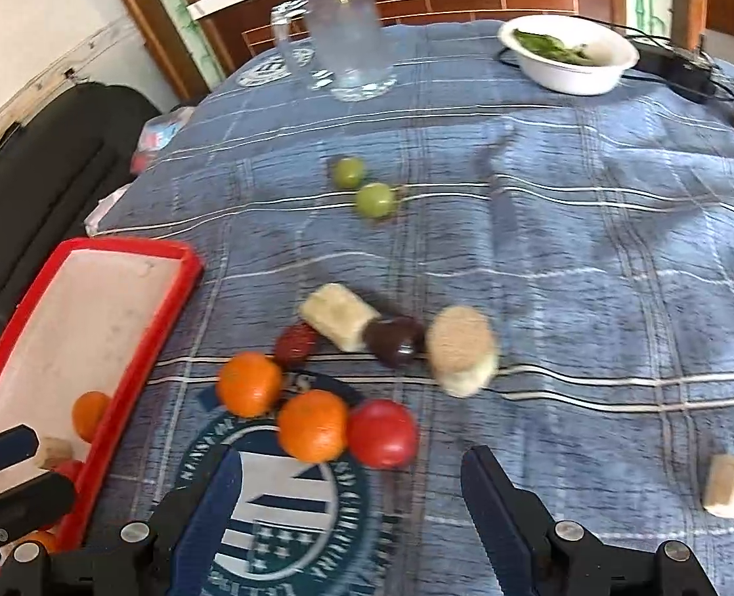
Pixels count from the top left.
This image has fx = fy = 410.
**Question:** Is distance camera to the spot at pixel (107, 457) smaller than 45 centimeters? Answer yes or no.
**Answer:** Yes

**Question:** Locate any pale blocks with one point.
**Answer:** (338, 315)

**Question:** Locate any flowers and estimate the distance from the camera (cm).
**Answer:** Not in the image

**Question:** Say whether the spot at pixel (589, 434) is located less than 20 centimeters from the camera that shot this. Answer yes or no.
**Answer:** Yes

**Question:** I want to know how far the spot at pixel (647, 173) is from the red tomato at (383, 434).
**Answer:** 28.8 centimeters

